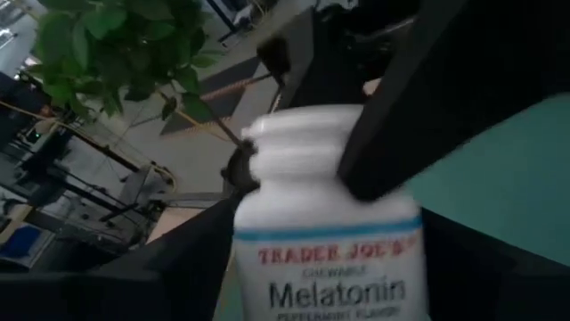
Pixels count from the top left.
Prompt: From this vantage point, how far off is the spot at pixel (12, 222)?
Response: 77.4 in

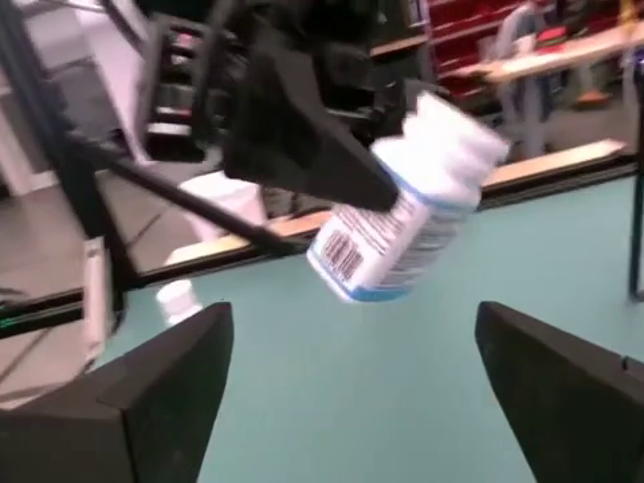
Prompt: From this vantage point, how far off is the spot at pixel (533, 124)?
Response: 102.6 in

